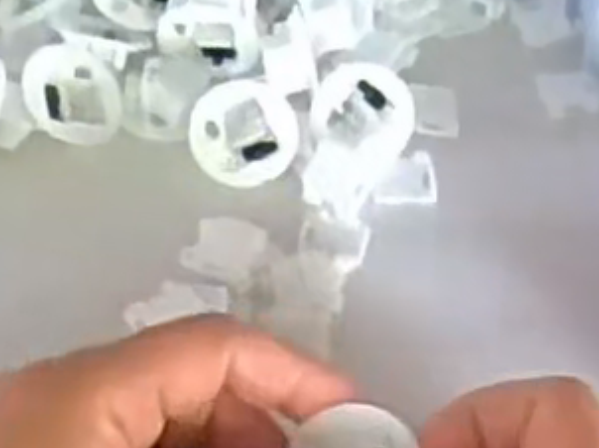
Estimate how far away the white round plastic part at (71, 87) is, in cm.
41.2
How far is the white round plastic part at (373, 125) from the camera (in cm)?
41.7
